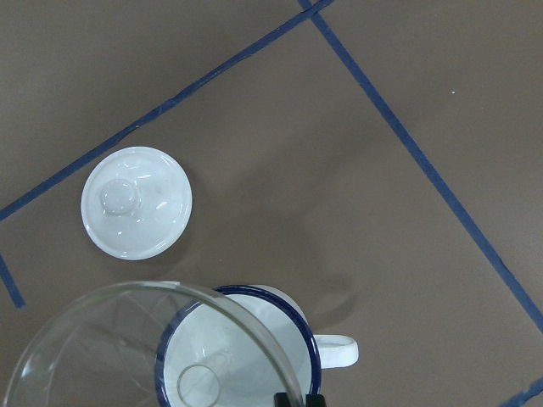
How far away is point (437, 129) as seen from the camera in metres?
0.365

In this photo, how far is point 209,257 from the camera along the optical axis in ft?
1.223

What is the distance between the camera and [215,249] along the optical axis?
1.224ft

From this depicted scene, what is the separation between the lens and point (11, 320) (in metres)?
0.382

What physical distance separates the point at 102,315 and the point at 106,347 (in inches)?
0.68

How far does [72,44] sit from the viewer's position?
1.371 feet

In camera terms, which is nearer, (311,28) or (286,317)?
(286,317)

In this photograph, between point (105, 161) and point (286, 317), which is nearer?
point (286, 317)

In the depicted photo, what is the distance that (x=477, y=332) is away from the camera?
33.8 cm

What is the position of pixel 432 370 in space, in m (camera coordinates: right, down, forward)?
(0.138, 0.143, 0.338)

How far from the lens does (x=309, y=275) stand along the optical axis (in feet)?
1.180

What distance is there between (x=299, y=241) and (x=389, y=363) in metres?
0.132

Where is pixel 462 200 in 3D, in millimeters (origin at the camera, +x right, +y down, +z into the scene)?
(172, -4, 354)

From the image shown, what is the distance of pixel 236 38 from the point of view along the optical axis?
399 millimetres

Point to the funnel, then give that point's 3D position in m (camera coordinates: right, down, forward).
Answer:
(135, 348), at (-0.073, 0.076, 0.210)

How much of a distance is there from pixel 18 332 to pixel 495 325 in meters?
0.440

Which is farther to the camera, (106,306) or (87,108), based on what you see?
(87,108)

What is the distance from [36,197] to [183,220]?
0.161 metres
